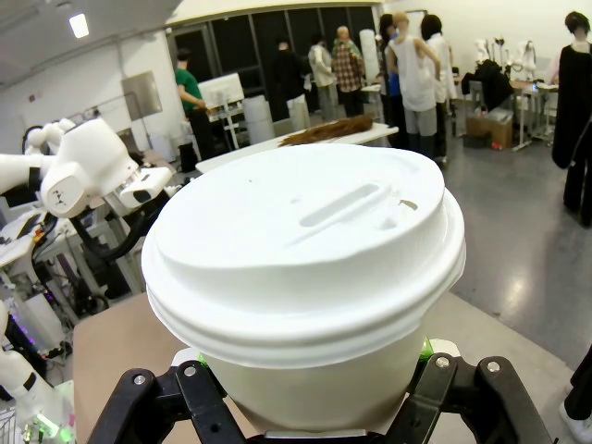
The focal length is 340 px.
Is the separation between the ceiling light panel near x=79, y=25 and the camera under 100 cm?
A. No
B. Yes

A. No

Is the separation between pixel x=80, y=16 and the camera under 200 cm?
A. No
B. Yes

A. No

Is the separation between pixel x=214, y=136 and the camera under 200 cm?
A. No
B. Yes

A. No

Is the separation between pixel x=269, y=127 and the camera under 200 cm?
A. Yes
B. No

B. No

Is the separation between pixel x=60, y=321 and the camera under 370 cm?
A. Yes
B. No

A. Yes

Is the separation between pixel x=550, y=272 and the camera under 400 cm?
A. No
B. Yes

B. Yes

